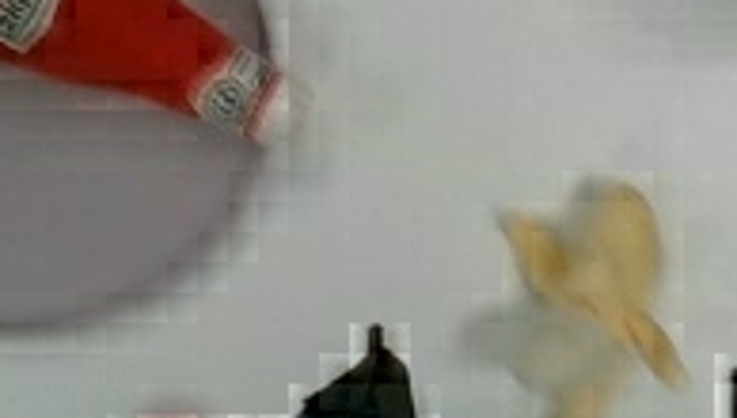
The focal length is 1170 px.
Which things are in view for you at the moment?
I can see a red bottle, a round grey plate, a blurry yellow object and dark parts at the bottom edge.
Tell me how far into the scene the surface at (x=62, y=313) sits, measured from the camera. [millimetres] No need to be exact. Write numbers in words.
five hundred eighty-two millimetres
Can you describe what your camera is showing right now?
A red bottle with a white cap lies over a round grey plate on a pale surface, with a blurry yellow object off to one side and a black pointed shape at the bottom edge.
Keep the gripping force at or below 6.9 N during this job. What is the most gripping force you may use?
I may use at most 6.9 N of gripping force.
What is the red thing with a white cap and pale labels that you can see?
A ketchup bottle
